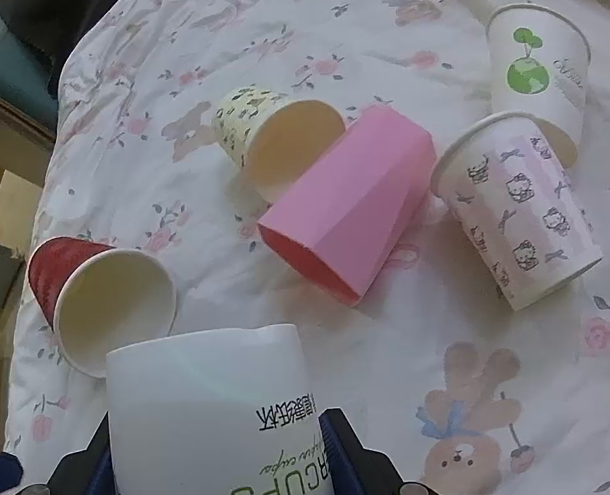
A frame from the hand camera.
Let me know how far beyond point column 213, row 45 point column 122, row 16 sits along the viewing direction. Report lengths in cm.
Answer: 14.8
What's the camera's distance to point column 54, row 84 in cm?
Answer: 50.4
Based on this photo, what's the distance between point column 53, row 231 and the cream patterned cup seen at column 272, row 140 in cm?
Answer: 25.3
